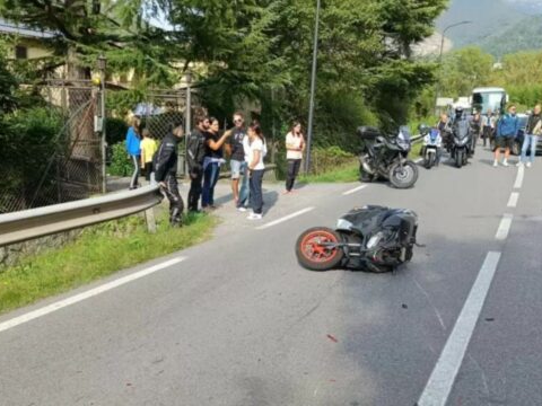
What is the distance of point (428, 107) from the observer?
165 ft

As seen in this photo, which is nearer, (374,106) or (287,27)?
(287,27)

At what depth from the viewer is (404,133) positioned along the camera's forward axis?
48.8 ft

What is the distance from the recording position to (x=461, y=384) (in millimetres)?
4093

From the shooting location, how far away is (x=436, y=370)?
4290mm

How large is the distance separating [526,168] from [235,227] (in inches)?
455

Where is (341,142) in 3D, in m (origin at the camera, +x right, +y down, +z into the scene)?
(2.64, -2.26, 23.21)

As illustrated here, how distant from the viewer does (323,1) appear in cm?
2105

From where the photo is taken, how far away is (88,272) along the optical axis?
686cm

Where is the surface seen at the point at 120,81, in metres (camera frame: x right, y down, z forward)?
(-4.35, -3.51, 18.01)

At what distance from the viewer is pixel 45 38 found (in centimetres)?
1646

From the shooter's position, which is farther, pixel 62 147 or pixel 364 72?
pixel 364 72

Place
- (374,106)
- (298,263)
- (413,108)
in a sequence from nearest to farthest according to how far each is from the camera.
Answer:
(298,263) → (374,106) → (413,108)

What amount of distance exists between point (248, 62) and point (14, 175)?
8.69 metres

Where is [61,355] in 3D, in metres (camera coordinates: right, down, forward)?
(-1.53, 1.12, 4.57)

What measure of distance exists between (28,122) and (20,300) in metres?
6.01

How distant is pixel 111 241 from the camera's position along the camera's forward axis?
28.7ft

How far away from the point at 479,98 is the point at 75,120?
33476 millimetres

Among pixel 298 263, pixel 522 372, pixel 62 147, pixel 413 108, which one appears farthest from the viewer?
pixel 413 108

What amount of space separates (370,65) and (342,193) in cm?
1506

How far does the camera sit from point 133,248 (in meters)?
7.95

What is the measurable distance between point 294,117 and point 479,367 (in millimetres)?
17598

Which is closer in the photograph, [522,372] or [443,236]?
[522,372]
